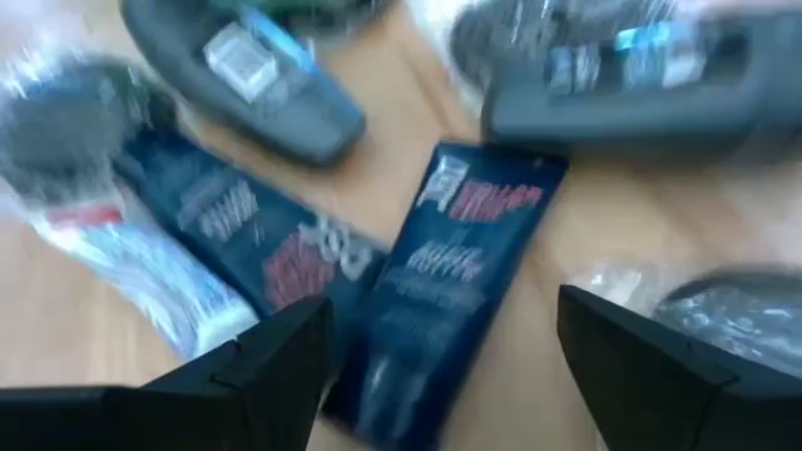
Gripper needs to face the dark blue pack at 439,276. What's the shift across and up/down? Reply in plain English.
Depth aside, aligning with the dark blue pack at 439,276 needs a move of 1 millimeter to the left and 5 millimeters up.
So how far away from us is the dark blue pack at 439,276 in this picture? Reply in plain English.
The dark blue pack at 439,276 has a depth from the camera of 112 millimeters.
